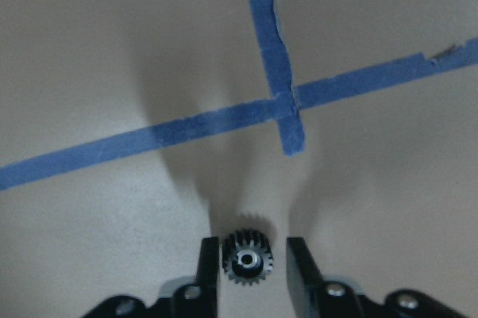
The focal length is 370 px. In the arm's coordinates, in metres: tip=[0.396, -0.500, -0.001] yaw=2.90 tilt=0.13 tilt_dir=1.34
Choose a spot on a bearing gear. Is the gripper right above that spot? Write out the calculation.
Bearing gear: pixel (248, 258)
Spot straight below the gripper: (252, 260)
Error right in the image ≈ -0.002 m
Error up in the image ≈ 0.000 m
Image right, in the arm's axes = (cos(yaw), sin(yaw)) = (cos(2.90), sin(2.90)) = (-0.971, 0.239)
Image up, in the arm's axes = (-sin(yaw), cos(yaw)) = (-0.239, -0.971)
Move = error right · image right + error up · image up = -0.002 · (-0.971, 0.239) + 0.000 · (-0.239, -0.971) = (0.002, 0.000) m
Target = tip + move = (0.396, -0.500) + (0.002, 0.000) = (0.398, -0.500) m
Distance to move = √(0.002² + 0.000²) = 0.002 m
Lined up (within 0.02 m)? 0.002 < 0.02, so yes
